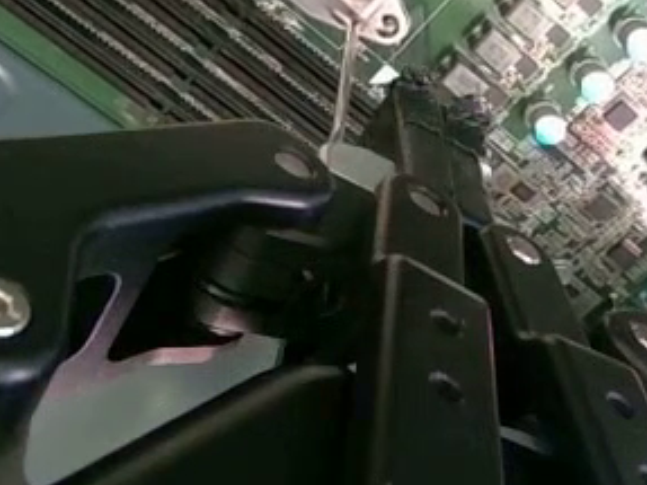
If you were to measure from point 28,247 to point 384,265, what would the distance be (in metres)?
0.038

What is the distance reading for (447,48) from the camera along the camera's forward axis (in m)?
0.207

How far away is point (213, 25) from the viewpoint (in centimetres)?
20.4

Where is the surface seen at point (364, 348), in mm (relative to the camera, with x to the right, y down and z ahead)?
(4, 10, 88)

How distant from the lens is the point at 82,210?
88 mm

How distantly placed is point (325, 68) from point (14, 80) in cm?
7.2

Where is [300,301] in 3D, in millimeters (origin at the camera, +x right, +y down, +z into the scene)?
(-3, 7, 111)

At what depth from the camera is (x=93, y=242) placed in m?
0.088

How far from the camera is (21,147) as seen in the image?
0.302ft

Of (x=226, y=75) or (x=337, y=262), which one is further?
(x=226, y=75)

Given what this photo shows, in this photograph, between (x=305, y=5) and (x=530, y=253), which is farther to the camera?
(x=305, y=5)

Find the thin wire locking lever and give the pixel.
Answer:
(350, 77)

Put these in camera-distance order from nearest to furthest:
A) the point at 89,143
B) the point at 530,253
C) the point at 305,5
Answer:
the point at 89,143 → the point at 530,253 → the point at 305,5

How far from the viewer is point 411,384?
3.17 inches

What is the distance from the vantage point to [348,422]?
81 mm

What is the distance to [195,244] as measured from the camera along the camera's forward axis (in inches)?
4.13

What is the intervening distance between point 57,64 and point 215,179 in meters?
0.126

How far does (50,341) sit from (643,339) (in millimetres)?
78
